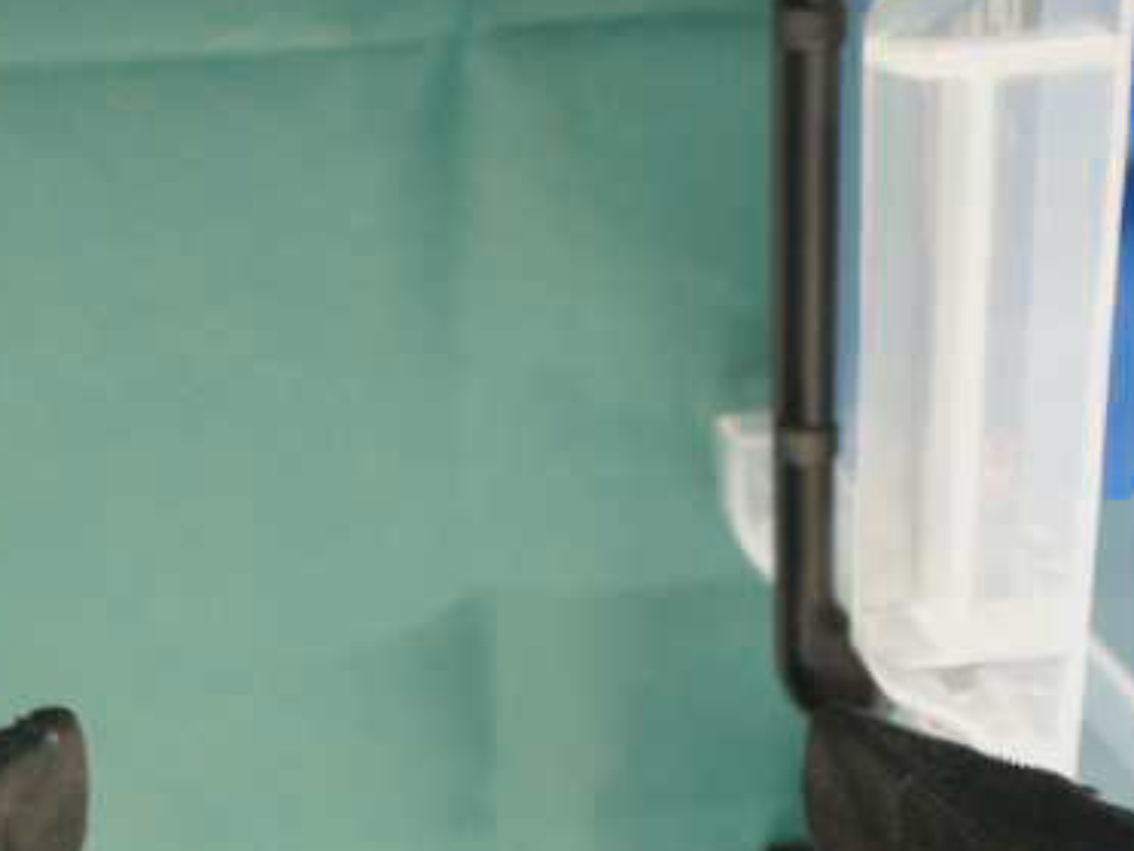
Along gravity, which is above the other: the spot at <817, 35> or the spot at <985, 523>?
The spot at <985, 523>
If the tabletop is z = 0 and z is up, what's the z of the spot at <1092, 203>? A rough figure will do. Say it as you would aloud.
One hundred fifty-six millimetres
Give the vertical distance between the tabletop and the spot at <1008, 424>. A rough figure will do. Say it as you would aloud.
One hundred fifty-five millimetres
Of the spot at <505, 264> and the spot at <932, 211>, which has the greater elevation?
The spot at <932, 211>
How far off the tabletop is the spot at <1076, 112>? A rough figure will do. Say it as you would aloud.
One hundred fifty-six millimetres
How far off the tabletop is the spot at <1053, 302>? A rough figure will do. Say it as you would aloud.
One hundred fifty-six millimetres
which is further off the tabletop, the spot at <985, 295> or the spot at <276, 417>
The spot at <985, 295>
